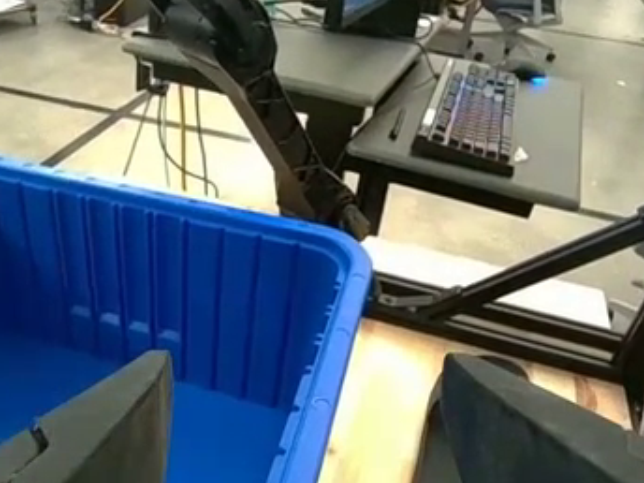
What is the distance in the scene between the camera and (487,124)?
3.489 ft

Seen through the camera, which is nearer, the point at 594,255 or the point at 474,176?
the point at 594,255

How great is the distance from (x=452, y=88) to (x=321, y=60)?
273mm

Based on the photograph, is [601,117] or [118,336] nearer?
[118,336]

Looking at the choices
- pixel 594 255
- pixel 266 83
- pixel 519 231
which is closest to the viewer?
pixel 266 83

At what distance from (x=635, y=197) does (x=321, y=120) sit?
2.451 meters

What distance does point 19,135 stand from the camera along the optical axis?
278.3 cm

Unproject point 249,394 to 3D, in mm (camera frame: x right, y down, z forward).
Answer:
(-71, 149, 581)

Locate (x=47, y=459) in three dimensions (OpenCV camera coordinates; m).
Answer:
(-0.030, 0.024, 0.062)

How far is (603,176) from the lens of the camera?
10.243ft

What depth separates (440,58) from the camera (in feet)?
4.346

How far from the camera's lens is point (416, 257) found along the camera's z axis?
82.7 centimetres

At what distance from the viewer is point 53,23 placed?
4.204 metres

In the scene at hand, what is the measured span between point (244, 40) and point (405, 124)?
2.044 ft

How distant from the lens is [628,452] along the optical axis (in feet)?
0.234

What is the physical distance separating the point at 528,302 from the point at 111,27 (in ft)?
13.129

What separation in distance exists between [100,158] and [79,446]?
111.93 inches

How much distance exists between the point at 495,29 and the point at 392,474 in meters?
3.978

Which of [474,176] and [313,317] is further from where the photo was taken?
[474,176]

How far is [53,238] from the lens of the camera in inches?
21.17

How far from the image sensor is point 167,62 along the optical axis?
3.416 feet

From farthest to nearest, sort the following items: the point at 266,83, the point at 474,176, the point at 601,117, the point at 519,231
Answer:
1. the point at 601,117
2. the point at 519,231
3. the point at 474,176
4. the point at 266,83

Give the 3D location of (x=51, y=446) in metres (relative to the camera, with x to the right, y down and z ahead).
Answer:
(-0.031, 0.023, 0.065)
